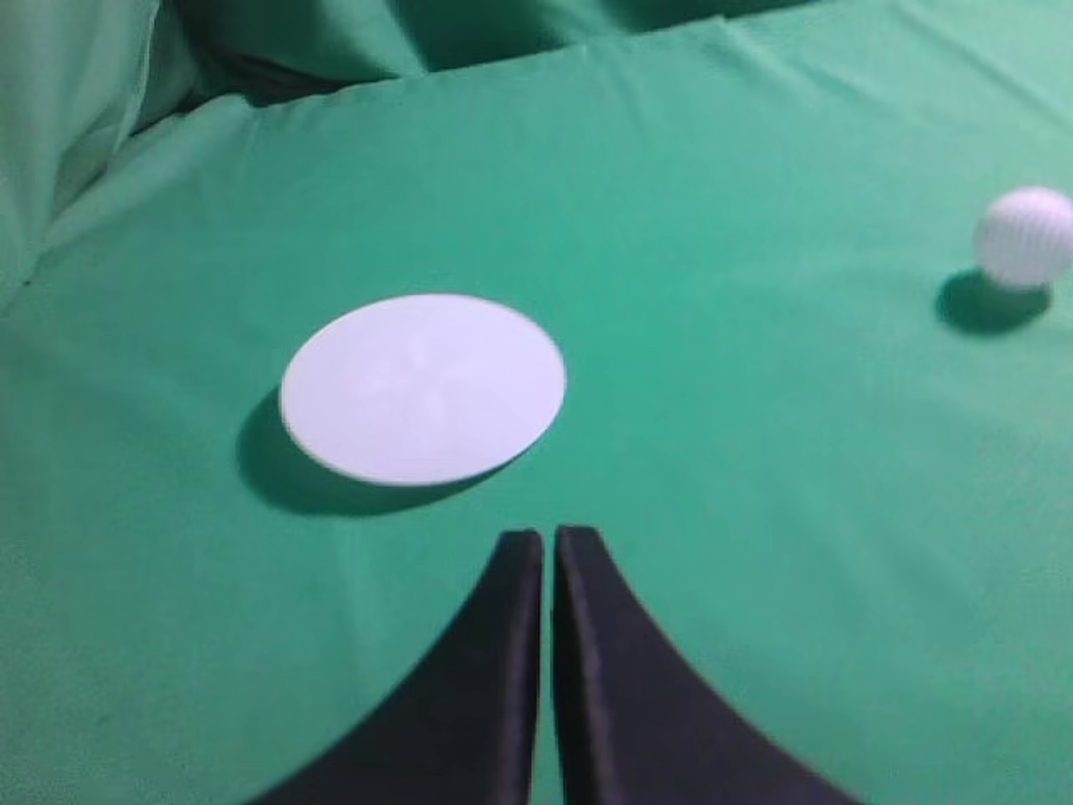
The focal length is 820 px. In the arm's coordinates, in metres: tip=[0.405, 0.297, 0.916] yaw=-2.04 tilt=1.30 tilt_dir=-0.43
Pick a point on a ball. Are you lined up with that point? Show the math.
Ball: at (1026, 230)
Where the gripper would land if lowered straight down: below the picture
Error right in the picture ≈ 0.181 m
Error up in the picture ≈ 0.222 m
Picture right, in the arm's axes = (cos(yaw), sin(yaw)) = (cos(-2.04), sin(-2.04)) = (-0.452, -0.892)
Picture up, in the arm's axes = (-sin(yaw), cos(yaw)) = (0.892, -0.452)
Move = error right × picture right + error up × picture up = 0.181 × (-0.452, -0.892) + 0.222 × (0.892, -0.452) = (0.116, -0.262) m
Goal = tip + move = (0.405, 0.297) + (0.116, -0.262) = (0.521, 0.035) m
Distance to move = √(0.116² + (-0.262)²) = 0.287 m
Lined up (within 0.02 m)? 0.287 ≥ 0.02, so no
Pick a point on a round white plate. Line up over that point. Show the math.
Round white plate: at (426, 389)
Where the gripper would land if lowered straight down: below the picture
Error right in the picture ≈ -0.063 m
Error up in the picture ≈ 0.195 m
Picture right, in the arm's axes = (cos(yaw), sin(yaw)) = (cos(-2.04), sin(-2.04)) = (-0.452, -0.892)
Picture up, in the arm's axes = (-sin(yaw), cos(yaw)) = (0.892, -0.452)
Move = error right × picture right + error up × picture up = -0.063 × (-0.452, -0.892) + 0.195 × (0.892, -0.452) = (0.202, -0.032) m
Goal = tip + move = (0.405, 0.297) + (0.202, -0.032) = (0.607, 0.265) m
Distance to move = √(0.202² + (-0.032)²) = 0.205 m
Lined up to begin with (within 0.02 m)? 0.205 ≥ 0.02, so no
